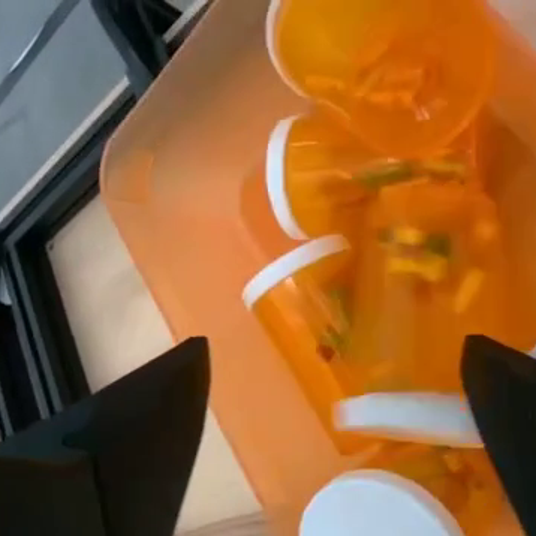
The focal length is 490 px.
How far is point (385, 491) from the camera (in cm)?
12.0
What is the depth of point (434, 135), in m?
0.14
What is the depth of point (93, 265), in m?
0.28
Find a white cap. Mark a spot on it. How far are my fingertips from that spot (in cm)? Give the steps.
Where the fingertips would meet: at (340, 359), depth ≈ 11.0 cm
White cap: at (370, 506), depth ≈ 12.2 cm
Forward = object depth − fingertip depth = 12.2 − 11.0 = 1.2 cm
Right of the fingertips ≈ 0.9 cm
Down from the fingertips ≈ 3.9 cm
Distance = √(forward² + right² + down²) = √(1.2² + 0.9² + 3.9²) = 4.2 cm
